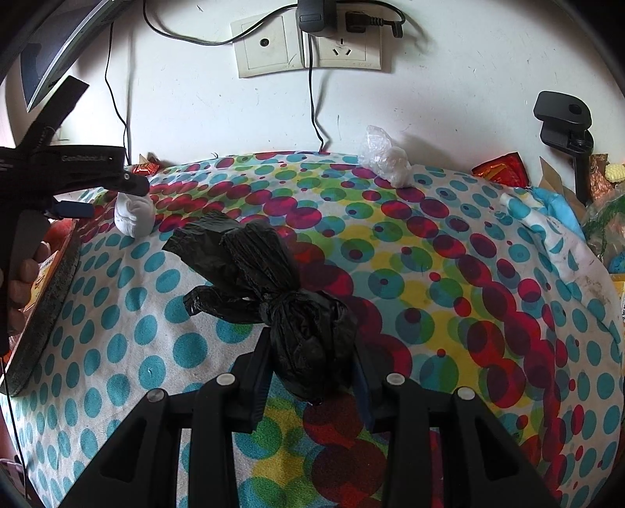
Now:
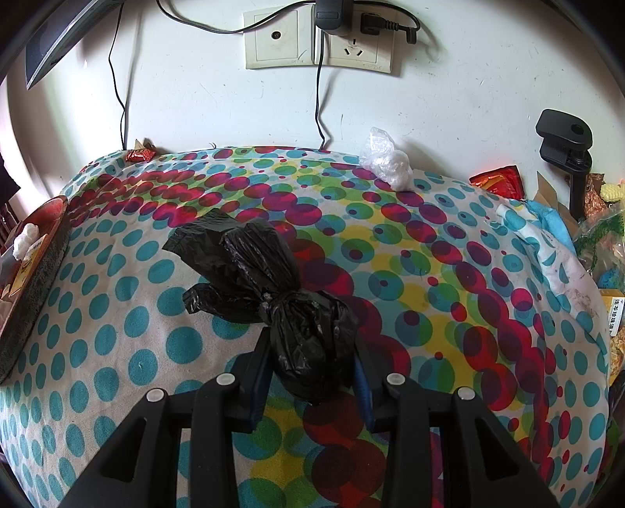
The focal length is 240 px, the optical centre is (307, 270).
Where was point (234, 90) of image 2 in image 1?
[230, 99]
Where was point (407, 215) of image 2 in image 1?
[408, 211]
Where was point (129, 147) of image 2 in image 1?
[134, 162]
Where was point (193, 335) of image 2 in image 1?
[198, 341]
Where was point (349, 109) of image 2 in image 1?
[344, 109]
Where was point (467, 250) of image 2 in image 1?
[470, 242]
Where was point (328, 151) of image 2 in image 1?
[328, 152]
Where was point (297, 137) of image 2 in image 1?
[296, 141]
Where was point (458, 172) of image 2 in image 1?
[460, 164]
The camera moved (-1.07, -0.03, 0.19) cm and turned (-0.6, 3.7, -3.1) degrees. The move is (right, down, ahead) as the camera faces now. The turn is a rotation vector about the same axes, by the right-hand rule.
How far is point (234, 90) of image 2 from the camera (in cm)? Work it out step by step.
In image 1: (230, 99)
Lens distortion: too large to triangulate
Depth by eye ≈ 23.7 cm
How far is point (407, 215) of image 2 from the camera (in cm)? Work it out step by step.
In image 1: (408, 211)
Lens distortion: too large to triangulate
Depth by eye ≈ 20.2 cm
